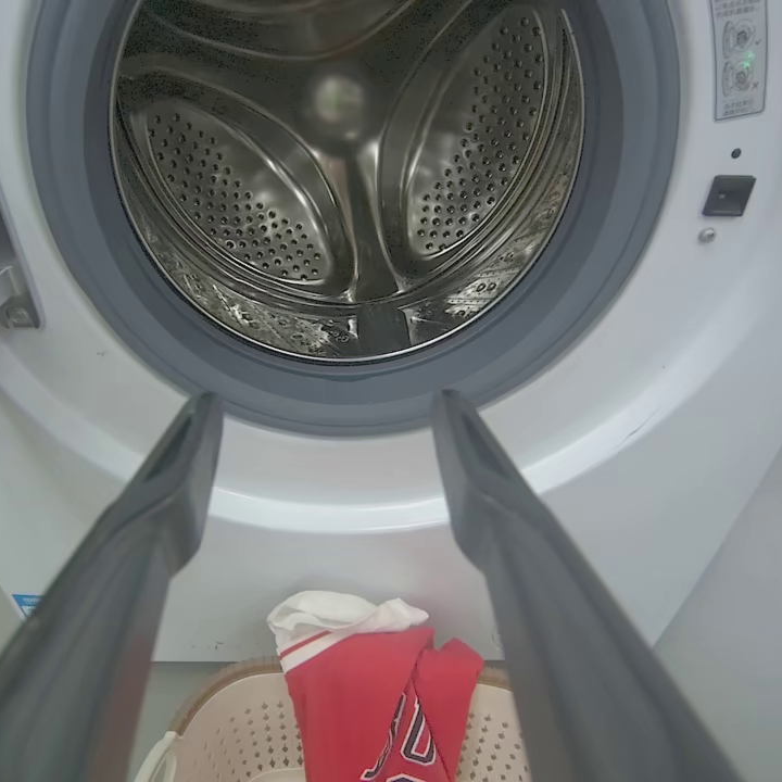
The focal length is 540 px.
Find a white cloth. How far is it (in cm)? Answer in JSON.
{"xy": [318, 617], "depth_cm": 41.3}
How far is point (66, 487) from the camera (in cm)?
38.9
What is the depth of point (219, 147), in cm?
64.1
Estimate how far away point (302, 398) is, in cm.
37.9
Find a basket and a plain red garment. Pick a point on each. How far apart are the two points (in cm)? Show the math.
Basket: pixel (231, 742), depth ≈ 43.2 cm
Plain red garment: pixel (380, 691), depth ≈ 38.7 cm
Offset in the image plane ≈ 13.6 cm
Depth offset = 43.2 - 38.7 = 4.5 cm
Straight-line distance = sqrt(offset in the image plane^2 + depth offset^2) = sqrt(13.6^2 + 4.5^2) = 14.3 cm
